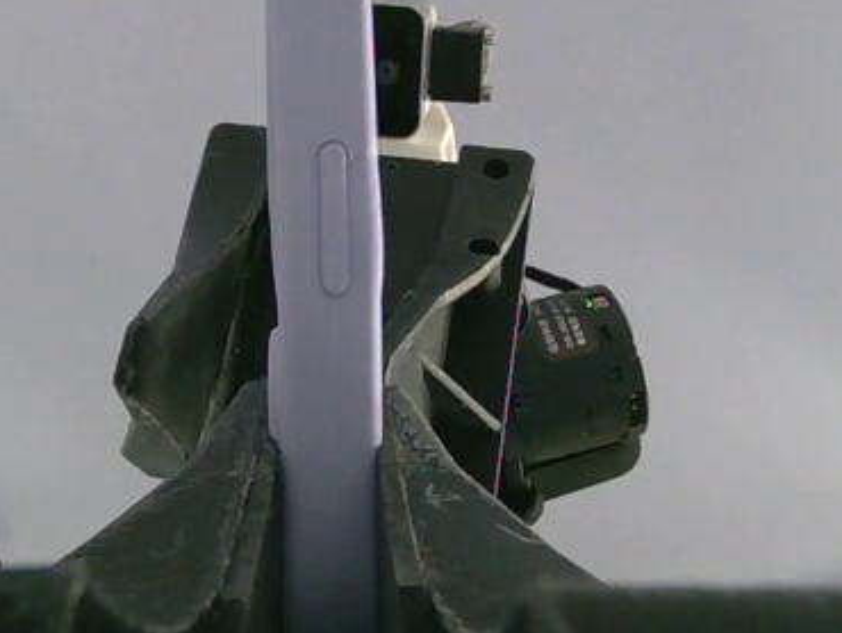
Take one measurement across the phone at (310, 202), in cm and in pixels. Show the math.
True size ≈ 1.4 cm
Endpoints: (270, 202), (379, 202)
Size in pixels = 379 - 270 = 109 px
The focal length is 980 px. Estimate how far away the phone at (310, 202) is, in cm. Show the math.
Distance from the camera = focal length × true size / size in pixels = 980 × 1.4 / 109 = 12.6 cm
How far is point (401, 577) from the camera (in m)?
0.077
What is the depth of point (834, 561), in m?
0.832
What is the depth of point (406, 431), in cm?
11.8
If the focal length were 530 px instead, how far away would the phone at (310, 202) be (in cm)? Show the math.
Distance from the camera = focal length × true size / size in pixels = 530 × 1.4 / 109 = 6.8 cm
